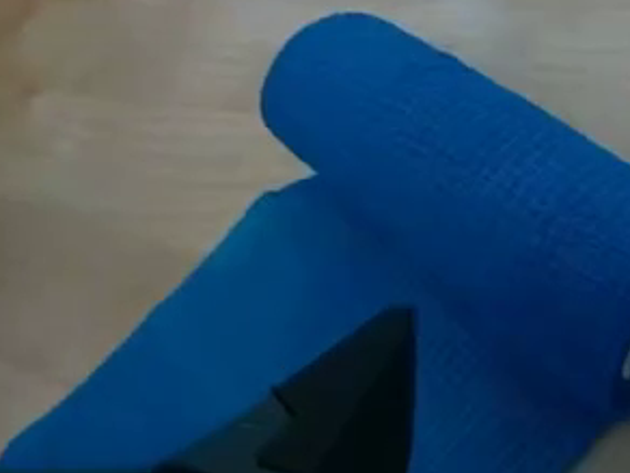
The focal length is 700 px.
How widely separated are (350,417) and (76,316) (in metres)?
0.160

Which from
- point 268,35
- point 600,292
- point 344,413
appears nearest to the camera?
point 344,413

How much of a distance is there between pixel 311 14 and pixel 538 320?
145 mm

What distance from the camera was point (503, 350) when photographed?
0.128 m

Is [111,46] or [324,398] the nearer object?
[324,398]

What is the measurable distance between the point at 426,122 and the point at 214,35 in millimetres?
134

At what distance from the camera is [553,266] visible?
0.107 m

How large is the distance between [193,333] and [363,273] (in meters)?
0.045

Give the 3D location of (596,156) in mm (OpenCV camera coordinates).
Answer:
(49, -14, 115)

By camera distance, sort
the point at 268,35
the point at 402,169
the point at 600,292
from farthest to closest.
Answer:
the point at 268,35 → the point at 402,169 → the point at 600,292

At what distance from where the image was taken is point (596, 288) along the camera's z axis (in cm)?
10.2

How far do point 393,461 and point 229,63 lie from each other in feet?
0.566

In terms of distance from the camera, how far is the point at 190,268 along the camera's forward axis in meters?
0.197

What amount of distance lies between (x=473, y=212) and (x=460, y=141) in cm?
1.5

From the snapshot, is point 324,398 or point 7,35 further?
point 7,35

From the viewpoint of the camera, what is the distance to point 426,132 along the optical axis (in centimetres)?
12.9

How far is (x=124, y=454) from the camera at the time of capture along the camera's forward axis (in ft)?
0.557

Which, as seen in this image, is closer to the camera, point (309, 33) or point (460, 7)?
point (309, 33)

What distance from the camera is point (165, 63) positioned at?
0.825 feet

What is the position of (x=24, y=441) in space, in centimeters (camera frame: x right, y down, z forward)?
(-6.7, 4.9, 18.6)

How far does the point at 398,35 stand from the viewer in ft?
0.488

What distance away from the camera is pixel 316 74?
0.490ft

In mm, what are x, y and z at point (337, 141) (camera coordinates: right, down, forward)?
(5, -19, 143)
